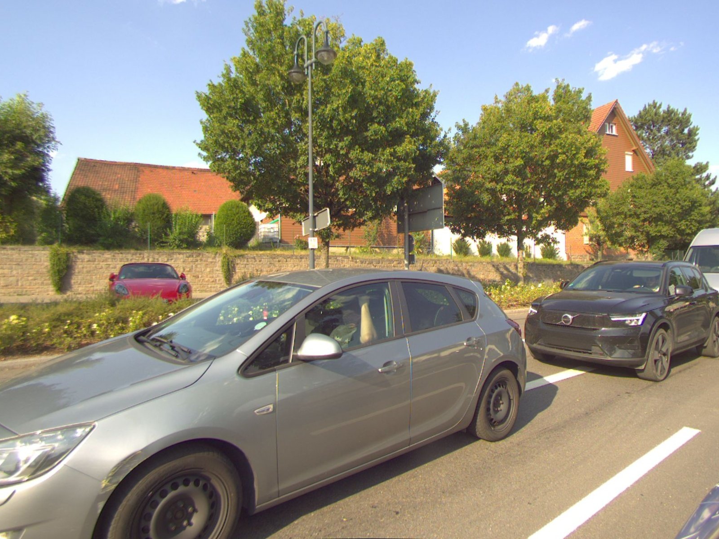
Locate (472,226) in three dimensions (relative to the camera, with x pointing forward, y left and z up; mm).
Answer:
(19137, -4878, 1782)

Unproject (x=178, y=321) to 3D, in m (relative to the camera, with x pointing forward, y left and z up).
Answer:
(3.58, 1.44, -0.39)

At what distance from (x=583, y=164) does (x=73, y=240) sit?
21866 mm

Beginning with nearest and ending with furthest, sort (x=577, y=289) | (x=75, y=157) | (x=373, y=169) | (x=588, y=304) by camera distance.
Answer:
(x=588, y=304) < (x=577, y=289) < (x=373, y=169) < (x=75, y=157)

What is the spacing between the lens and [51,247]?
61.4 feet

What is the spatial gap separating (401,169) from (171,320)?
926 cm

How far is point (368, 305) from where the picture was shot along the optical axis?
3.19 metres

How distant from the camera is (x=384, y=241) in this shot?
28455mm

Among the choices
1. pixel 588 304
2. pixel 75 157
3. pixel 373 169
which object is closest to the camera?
pixel 588 304

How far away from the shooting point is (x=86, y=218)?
2027cm

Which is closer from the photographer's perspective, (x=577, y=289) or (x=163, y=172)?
(x=577, y=289)

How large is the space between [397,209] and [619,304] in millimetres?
10049

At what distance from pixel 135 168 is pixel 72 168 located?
15.8ft

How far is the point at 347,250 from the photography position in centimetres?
2762

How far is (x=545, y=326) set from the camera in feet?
21.1

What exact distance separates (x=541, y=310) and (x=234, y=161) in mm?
9180

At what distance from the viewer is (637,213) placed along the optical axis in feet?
76.5

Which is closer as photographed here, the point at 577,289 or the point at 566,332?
the point at 566,332

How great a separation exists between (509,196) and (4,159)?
19.4 m

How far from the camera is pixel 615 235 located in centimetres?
2466

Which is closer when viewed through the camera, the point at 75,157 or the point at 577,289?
the point at 577,289

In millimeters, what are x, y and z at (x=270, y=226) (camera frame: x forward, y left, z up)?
(25879, 5132, 2403)

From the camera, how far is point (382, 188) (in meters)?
12.3
